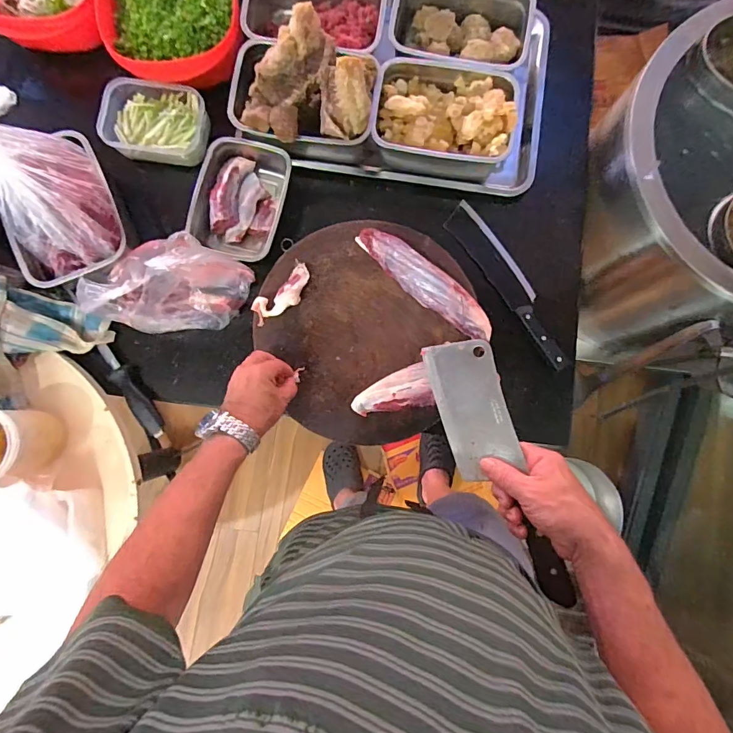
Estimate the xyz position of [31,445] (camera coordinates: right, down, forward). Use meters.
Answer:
(-0.435, 0.101, 0.571)

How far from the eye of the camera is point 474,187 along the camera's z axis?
684 millimetres

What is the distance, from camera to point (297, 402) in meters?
0.61

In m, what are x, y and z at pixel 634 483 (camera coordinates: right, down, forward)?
(0.769, 0.332, 1.196)

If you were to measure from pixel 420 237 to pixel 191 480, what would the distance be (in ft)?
1.52

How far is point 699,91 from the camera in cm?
60.1

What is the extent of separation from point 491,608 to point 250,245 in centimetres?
59.8

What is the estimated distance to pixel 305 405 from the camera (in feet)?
2.03

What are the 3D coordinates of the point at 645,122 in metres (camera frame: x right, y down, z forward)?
(0.400, -0.351, 0.577)

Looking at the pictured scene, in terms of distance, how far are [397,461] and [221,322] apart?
0.78 metres

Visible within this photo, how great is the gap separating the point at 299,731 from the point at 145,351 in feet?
1.92

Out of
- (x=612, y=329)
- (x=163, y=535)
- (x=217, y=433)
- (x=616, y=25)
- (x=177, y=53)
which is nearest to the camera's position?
(x=163, y=535)

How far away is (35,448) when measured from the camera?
0.58 m

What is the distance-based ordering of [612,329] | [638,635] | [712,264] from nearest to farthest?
[638,635] < [712,264] < [612,329]

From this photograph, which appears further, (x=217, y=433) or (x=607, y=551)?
(x=217, y=433)

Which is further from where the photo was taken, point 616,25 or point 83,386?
point 616,25

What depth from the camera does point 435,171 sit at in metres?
0.67

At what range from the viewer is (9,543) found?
54.6 cm

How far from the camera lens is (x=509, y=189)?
26.28 inches

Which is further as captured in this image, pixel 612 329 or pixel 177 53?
pixel 612 329

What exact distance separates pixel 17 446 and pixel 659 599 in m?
1.52

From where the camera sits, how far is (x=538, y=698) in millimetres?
255

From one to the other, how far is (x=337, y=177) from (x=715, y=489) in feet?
4.61
